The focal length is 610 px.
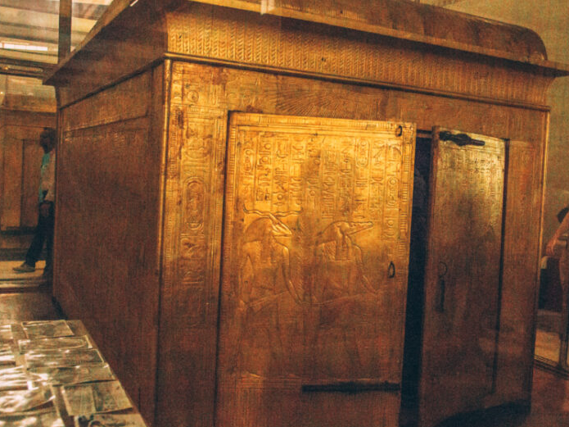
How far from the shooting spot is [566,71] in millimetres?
3887

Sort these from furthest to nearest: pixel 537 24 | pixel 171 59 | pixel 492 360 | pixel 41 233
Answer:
pixel 41 233, pixel 537 24, pixel 492 360, pixel 171 59

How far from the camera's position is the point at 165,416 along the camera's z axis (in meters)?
3.08

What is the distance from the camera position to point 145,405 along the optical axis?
10.2ft

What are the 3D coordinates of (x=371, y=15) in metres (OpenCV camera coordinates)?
(0.48, -1.10, 3.39)

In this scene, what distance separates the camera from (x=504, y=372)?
4.00 m

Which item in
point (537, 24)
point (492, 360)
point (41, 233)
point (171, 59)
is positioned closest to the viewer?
point (171, 59)

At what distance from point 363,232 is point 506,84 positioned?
148 cm

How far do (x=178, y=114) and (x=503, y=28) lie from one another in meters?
2.24

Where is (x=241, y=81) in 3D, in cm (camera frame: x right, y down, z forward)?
(-21, -66, 309)

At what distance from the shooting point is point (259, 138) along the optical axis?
3123 millimetres

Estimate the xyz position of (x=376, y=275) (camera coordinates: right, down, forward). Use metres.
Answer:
(0.51, 0.34, 3.33)

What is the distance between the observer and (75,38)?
488 cm

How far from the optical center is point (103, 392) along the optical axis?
206cm

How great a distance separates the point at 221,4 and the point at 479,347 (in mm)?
2589

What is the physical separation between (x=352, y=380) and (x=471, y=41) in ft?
7.09

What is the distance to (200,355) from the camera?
3125 millimetres

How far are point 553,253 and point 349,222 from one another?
272cm

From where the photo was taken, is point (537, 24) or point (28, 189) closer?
point (537, 24)

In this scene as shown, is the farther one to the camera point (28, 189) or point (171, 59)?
point (28, 189)

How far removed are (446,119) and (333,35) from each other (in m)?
0.91

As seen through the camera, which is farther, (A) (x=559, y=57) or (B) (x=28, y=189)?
(B) (x=28, y=189)

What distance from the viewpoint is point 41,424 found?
1.82 m
